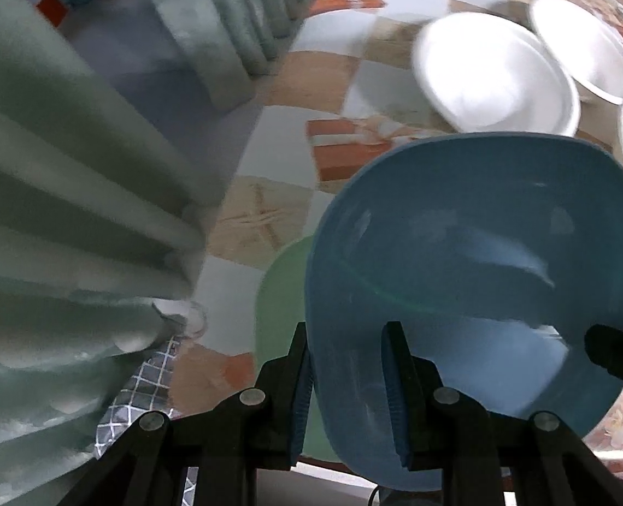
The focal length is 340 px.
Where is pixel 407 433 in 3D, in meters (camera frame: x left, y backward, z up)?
(-0.021, -0.065, -0.041)

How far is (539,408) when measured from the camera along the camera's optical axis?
0.120 m

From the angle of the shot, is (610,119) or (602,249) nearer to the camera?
(602,249)

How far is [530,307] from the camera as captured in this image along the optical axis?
12.4 centimetres

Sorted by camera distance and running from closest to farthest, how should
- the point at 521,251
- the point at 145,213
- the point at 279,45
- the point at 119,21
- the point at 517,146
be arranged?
1. the point at 517,146
2. the point at 521,251
3. the point at 145,213
4. the point at 279,45
5. the point at 119,21

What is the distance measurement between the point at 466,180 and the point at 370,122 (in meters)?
0.144

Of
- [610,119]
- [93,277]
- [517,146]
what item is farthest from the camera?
[93,277]

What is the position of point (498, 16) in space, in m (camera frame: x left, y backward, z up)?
(-0.184, -0.236, 0.245)

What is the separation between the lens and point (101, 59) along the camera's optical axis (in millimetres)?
1031

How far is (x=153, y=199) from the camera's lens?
64.7 centimetres

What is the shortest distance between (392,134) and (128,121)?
1.395ft

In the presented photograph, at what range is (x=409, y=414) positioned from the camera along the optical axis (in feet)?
0.225

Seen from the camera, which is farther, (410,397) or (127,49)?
(127,49)

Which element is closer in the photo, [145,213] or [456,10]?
[456,10]

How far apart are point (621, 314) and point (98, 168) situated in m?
0.642

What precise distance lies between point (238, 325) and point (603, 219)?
22.0cm

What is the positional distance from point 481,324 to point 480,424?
77 millimetres

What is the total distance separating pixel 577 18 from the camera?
0.192 m

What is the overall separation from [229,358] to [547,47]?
339 millimetres

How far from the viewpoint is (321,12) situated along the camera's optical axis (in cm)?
25.7

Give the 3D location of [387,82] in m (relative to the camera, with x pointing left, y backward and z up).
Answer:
(-0.058, -0.236, 0.136)

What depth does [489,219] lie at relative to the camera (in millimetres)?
115

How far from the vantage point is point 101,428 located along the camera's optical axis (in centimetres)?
47.1
